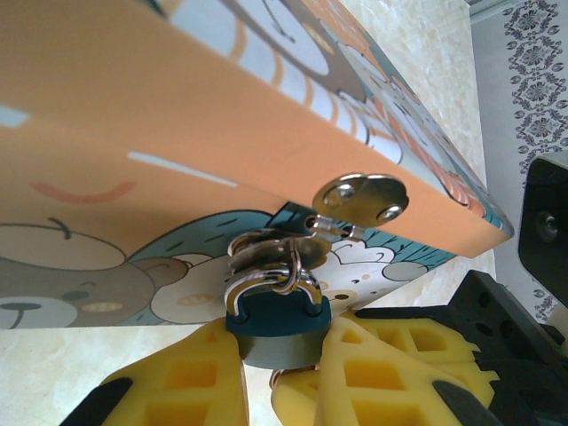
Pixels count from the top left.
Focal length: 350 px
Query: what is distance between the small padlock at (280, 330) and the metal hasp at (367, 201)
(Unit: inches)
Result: A straight line from the small padlock at (280, 330) to the metal hasp at (367, 201) would be 1.4in long.
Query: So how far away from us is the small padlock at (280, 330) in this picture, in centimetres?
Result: The range from the camera to the small padlock at (280, 330) is 7.8cm.
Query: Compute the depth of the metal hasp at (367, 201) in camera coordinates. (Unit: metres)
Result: In this image, the depth of the metal hasp at (367, 201) is roughly 0.063m.
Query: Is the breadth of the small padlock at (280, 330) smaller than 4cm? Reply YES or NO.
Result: YES.
